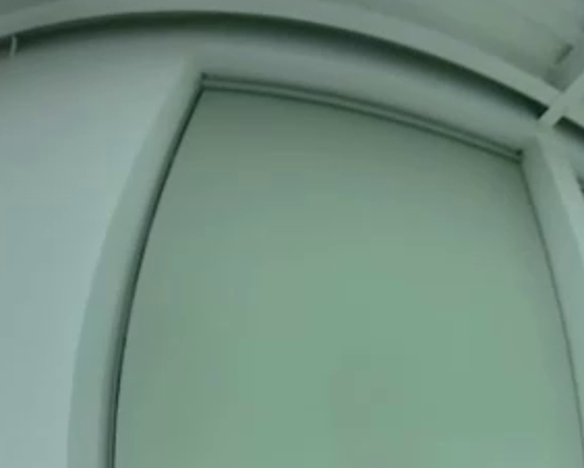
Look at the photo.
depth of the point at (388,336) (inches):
33.2
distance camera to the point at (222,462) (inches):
24.8
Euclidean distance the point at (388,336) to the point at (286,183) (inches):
24.5
